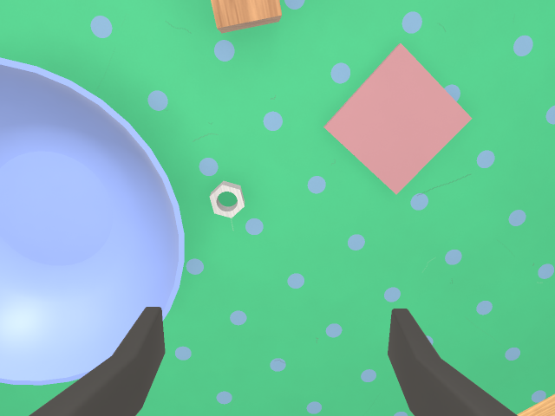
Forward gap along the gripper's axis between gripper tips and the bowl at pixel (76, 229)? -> 10.9 cm
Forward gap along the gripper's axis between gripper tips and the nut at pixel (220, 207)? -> 11.1 cm
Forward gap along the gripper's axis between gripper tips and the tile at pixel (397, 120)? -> 11.9 cm
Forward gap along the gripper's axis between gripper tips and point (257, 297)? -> 12.0 cm
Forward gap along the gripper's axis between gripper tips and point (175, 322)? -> 11.7 cm
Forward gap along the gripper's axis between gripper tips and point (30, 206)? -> 10.8 cm
